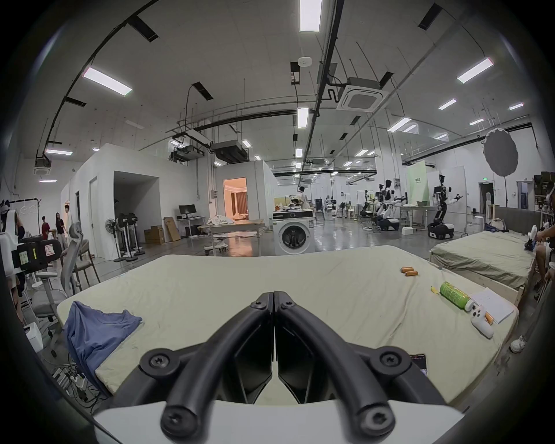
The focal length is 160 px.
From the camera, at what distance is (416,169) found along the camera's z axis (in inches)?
158.31

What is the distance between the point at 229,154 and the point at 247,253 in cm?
459.5

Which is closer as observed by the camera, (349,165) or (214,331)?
(214,331)

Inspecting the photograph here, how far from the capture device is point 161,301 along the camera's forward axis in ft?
1.840

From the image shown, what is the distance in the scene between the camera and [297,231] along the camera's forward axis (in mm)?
2446

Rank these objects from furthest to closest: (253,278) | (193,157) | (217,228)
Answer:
(193,157) → (217,228) → (253,278)

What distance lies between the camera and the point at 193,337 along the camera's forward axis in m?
0.387

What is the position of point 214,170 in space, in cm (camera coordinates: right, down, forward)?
(-303.0, -246.7, 727.7)

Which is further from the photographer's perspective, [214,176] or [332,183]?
[332,183]

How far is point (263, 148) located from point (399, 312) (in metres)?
10.078

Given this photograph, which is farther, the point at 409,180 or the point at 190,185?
the point at 190,185

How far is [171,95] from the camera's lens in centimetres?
399.1

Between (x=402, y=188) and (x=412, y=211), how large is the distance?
1.681 m

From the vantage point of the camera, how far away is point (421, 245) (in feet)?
8.448

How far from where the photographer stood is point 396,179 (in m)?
5.898

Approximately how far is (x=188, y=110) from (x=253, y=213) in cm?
556.6

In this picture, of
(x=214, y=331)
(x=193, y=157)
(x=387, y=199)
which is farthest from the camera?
(x=193, y=157)

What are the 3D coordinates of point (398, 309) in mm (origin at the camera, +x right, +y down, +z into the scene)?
(416, 301, 412)

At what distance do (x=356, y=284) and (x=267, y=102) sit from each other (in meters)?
7.231

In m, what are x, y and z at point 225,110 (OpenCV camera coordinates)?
(-2.258, -4.857, 5.867)

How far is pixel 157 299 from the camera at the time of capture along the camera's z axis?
0.573 meters

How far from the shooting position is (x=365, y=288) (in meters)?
0.606

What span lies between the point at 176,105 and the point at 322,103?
6.158 metres
